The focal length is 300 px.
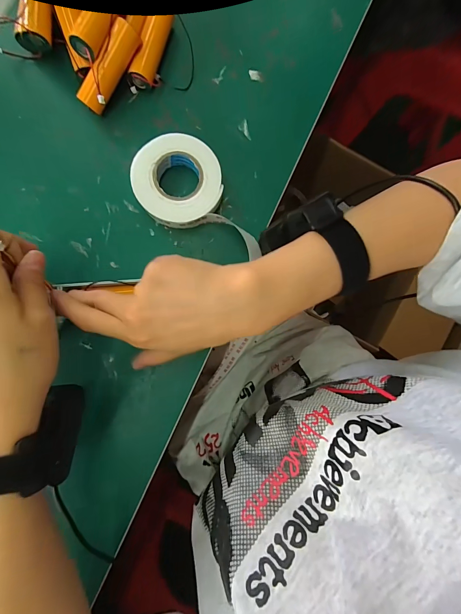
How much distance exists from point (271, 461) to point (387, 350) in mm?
481

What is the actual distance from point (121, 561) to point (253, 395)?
0.387 metres

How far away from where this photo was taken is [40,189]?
10.74 inches

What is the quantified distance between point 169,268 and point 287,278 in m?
0.078

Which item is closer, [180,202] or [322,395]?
[322,395]

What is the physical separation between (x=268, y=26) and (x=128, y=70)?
0.146 m

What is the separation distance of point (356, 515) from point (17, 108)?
41.8 cm

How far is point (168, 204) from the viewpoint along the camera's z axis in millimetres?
260

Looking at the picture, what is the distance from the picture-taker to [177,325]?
200mm

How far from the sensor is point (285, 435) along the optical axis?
0.221 metres

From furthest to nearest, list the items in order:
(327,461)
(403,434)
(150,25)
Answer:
(150,25) > (327,461) > (403,434)

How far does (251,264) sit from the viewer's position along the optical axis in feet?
0.647

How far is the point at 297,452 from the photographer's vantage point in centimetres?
21.1

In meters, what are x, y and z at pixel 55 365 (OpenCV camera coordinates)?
(-0.114, 0.038, 0.194)

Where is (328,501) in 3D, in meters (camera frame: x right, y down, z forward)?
(0.062, 0.123, 0.189)

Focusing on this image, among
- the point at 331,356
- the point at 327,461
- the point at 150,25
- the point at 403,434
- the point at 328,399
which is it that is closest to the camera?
the point at 403,434

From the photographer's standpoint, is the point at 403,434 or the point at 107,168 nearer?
the point at 403,434

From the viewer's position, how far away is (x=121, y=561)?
50.3 centimetres

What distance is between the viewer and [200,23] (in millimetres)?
282

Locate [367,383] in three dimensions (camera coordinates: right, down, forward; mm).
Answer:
(103, 58, 226)

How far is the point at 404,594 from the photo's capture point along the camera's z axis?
0.471ft

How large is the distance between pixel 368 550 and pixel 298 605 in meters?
0.050
